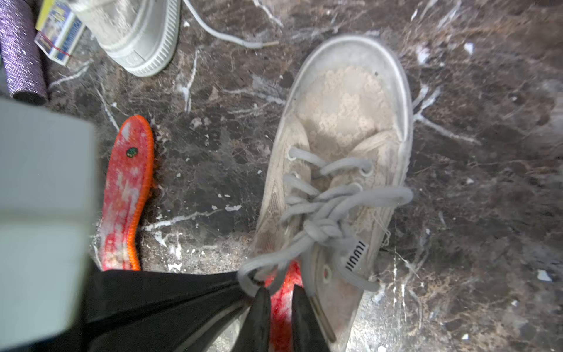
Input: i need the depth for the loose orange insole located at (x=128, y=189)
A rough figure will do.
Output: Roughly 9 inches.
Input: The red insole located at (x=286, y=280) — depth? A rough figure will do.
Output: Roughly 4 inches.
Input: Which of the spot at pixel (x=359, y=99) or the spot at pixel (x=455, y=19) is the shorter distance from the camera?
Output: The spot at pixel (x=359, y=99).
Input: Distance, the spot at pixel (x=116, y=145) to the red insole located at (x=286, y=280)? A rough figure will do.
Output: Roughly 11 inches.
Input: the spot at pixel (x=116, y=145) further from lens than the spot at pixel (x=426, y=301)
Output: Yes.
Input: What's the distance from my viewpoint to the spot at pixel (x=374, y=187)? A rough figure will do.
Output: Roughly 5 inches.
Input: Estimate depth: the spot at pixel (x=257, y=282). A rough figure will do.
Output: Roughly 4 inches.
